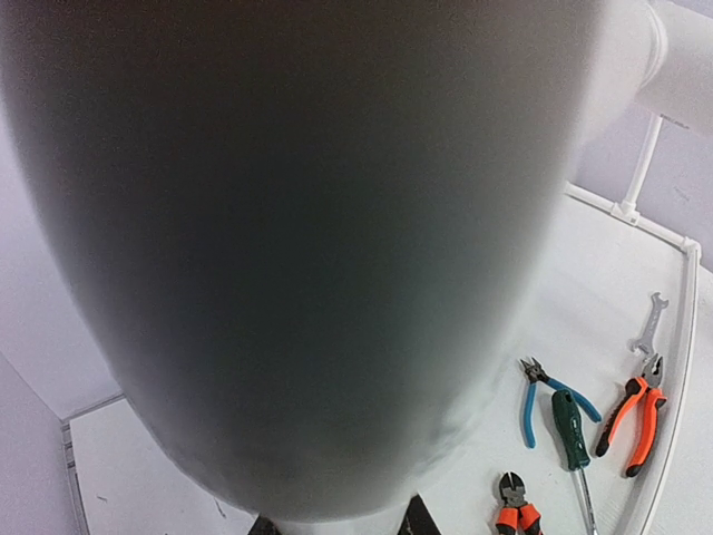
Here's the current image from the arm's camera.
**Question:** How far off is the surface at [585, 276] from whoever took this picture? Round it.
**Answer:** 50 cm.

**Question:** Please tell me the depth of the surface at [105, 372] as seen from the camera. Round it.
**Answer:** 41 cm.

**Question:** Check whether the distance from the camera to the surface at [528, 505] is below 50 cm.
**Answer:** Yes.

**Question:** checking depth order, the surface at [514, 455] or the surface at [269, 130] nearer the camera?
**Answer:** The surface at [269, 130].

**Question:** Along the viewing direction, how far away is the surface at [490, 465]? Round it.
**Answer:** 33 cm.

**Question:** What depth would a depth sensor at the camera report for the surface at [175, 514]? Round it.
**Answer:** 30 cm.

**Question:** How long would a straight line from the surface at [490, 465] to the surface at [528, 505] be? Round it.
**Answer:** 6 cm.

